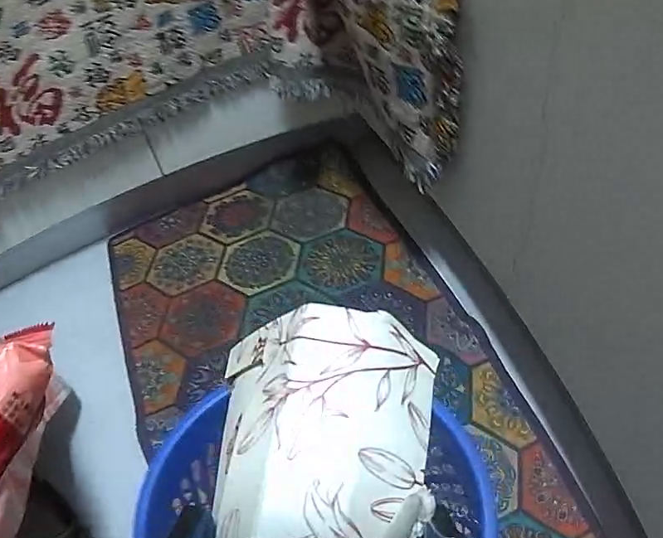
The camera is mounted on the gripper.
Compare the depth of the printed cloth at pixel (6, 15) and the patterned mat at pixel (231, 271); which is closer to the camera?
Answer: Closer: the printed cloth
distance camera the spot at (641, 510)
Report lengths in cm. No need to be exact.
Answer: Estimated at 38 cm.
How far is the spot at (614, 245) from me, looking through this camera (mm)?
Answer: Close to 346 mm.
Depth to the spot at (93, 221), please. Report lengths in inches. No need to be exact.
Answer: Approximately 32 in.
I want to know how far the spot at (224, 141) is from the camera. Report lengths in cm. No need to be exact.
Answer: 80 cm.
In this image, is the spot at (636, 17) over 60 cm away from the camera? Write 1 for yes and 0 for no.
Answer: 0
